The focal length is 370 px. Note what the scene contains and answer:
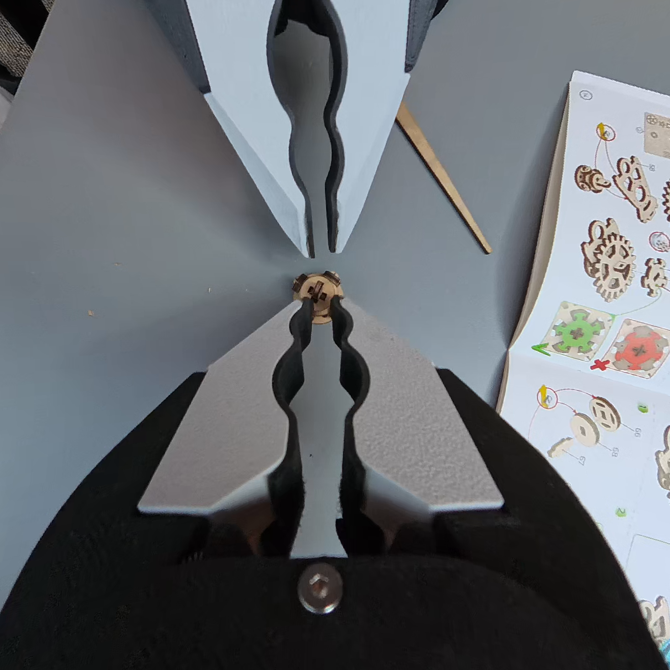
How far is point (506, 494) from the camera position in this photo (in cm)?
6.7

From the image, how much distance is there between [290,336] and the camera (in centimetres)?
10.9

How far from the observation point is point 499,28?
0.195 metres

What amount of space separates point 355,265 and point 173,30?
0.110 meters

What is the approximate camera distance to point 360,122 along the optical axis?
118mm

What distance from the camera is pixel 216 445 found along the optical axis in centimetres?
7.5

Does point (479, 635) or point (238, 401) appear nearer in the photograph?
point (479, 635)

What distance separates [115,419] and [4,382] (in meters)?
0.055

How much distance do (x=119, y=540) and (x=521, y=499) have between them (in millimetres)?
68

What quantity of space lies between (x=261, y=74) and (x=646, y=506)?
0.236m

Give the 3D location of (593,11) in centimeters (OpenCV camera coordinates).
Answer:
(13.8, -17.3, 19.8)

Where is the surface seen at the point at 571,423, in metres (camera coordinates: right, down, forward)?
(0.110, 0.041, 0.175)

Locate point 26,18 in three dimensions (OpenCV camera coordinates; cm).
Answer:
(-33.8, -34.6, 39.0)

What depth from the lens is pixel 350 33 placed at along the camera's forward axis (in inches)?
4.13

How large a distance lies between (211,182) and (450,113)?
12.7 cm

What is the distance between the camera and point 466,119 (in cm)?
19.0

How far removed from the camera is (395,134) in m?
0.188

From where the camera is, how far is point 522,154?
19.0 cm

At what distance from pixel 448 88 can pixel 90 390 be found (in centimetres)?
23.3
